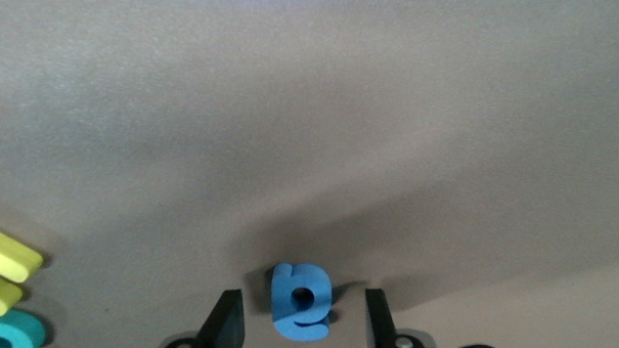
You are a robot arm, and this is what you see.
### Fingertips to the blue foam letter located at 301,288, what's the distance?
0.010 metres.

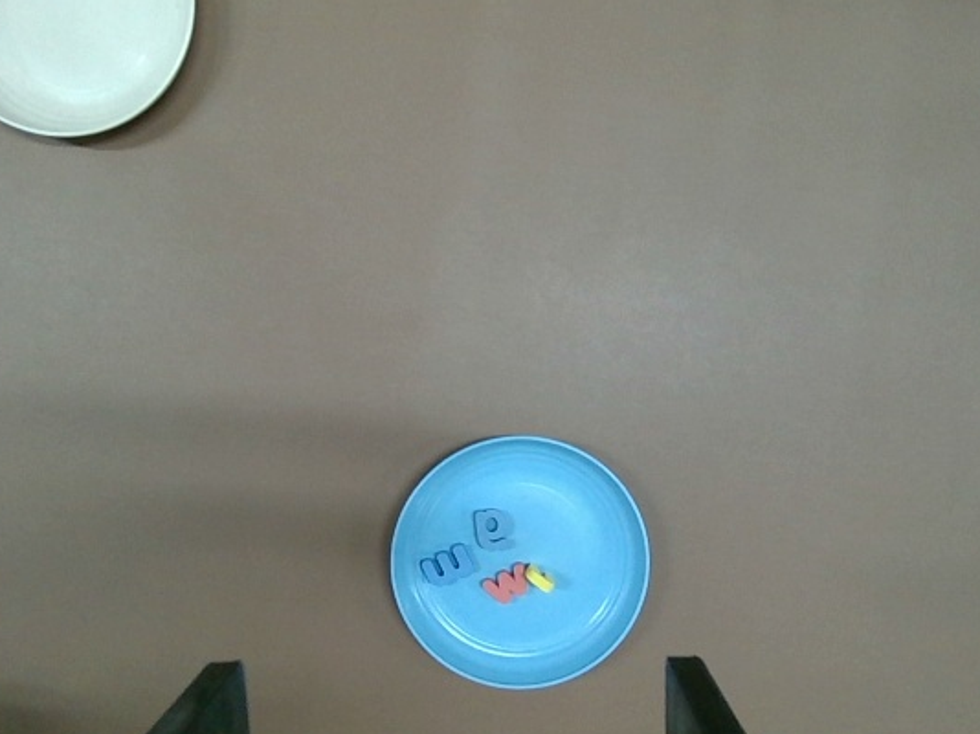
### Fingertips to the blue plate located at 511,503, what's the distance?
0.394 metres.

